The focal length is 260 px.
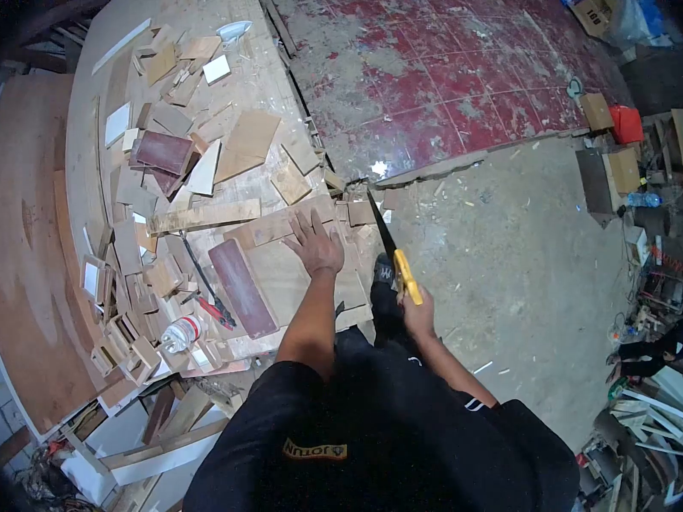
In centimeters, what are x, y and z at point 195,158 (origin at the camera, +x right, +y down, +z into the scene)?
(-42.9, -28.8, 64.5)

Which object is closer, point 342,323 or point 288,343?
point 288,343

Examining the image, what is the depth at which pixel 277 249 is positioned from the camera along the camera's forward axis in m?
0.658

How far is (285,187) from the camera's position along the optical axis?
63.8 cm

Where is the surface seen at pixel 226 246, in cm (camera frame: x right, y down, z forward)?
(-30.7, -2.8, 65.3)

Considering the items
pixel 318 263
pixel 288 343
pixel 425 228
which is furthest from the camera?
pixel 425 228

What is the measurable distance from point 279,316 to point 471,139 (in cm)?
121.5

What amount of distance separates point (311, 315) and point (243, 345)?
1.362ft

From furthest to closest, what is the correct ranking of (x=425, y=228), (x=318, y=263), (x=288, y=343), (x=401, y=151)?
(x=425, y=228)
(x=401, y=151)
(x=318, y=263)
(x=288, y=343)

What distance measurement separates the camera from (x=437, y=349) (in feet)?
1.572

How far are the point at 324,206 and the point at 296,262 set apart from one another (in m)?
0.156

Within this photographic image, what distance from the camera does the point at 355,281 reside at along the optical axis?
2.218ft

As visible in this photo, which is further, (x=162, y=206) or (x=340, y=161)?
(x=340, y=161)

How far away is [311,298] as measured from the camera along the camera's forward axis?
1.663ft

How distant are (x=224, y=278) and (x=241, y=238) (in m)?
0.121

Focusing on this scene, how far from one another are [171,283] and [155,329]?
0.262 metres

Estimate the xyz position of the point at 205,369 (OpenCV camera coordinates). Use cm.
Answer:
(-45.8, 37.0, 73.0)

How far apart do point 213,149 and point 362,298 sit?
58.0 centimetres

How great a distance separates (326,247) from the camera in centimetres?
61.9

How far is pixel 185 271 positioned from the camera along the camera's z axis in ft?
2.258

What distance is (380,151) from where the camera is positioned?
1185 mm

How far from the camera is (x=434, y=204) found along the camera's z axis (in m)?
1.330

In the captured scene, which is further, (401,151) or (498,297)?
(498,297)
